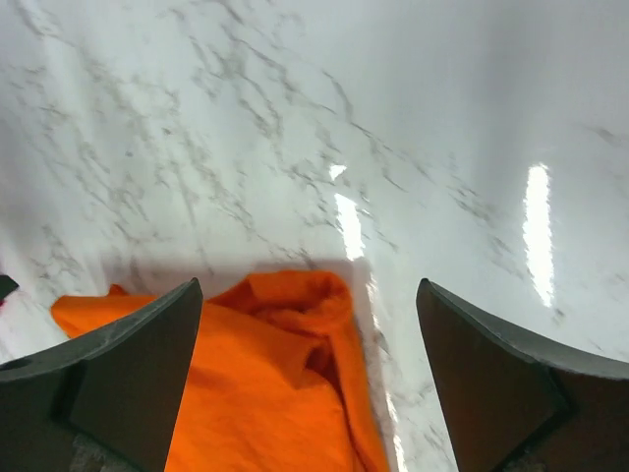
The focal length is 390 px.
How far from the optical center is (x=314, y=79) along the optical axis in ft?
0.628

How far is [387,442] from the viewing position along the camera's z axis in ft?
0.862

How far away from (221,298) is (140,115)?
4.94 inches

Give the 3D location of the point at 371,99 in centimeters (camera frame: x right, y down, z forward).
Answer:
(2.8, -6.6, 18.5)

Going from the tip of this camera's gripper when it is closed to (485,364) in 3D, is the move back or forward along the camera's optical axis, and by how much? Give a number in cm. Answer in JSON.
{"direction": "back", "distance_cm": 5.8}

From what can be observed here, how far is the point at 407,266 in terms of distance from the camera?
0.210 m

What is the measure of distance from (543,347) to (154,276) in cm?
26.5

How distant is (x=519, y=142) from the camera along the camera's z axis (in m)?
0.169

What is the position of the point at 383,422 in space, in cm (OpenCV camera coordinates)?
(4.8, 12.5, 25.8)

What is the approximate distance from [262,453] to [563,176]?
9.62 inches

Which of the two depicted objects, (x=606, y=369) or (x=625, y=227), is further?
(x=625, y=227)

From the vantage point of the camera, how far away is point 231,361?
23.7cm

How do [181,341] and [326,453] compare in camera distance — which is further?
[326,453]

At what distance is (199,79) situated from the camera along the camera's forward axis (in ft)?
0.703

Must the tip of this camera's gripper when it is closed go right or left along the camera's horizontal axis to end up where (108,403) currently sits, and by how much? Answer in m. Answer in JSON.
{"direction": "left", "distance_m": 0.042}

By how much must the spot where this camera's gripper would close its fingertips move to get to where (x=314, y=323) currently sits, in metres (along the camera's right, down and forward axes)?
(0.003, 0.026, 0.058)

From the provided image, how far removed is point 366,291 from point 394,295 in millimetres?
17

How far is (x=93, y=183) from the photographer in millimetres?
274

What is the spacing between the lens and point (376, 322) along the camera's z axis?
0.230 metres

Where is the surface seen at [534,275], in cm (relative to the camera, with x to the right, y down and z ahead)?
(10.9, 1.9, 18.8)

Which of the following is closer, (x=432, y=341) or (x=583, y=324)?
(x=432, y=341)

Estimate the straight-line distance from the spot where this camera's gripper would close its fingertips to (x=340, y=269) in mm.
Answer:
79

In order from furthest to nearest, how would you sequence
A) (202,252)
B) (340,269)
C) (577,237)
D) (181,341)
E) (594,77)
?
(202,252) → (340,269) → (577,237) → (594,77) → (181,341)

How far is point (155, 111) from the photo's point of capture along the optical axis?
23.3 cm

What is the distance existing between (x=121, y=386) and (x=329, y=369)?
0.516 ft

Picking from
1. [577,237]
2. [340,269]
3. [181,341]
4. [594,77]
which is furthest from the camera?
[340,269]

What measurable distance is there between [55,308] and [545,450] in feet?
0.994
